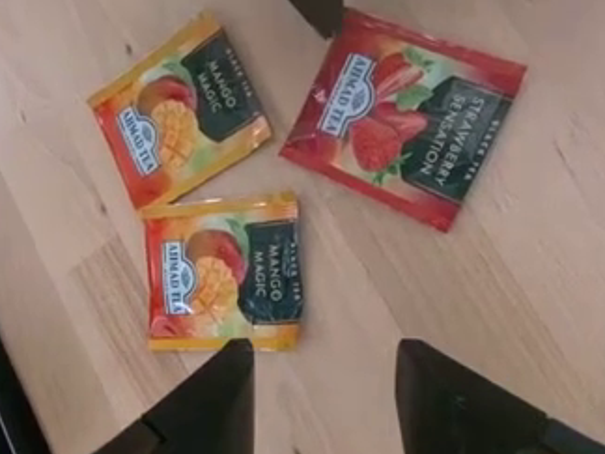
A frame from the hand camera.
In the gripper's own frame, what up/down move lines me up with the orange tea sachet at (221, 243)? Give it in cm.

2.8 cm down

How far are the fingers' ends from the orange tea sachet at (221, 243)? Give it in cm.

16.0 cm

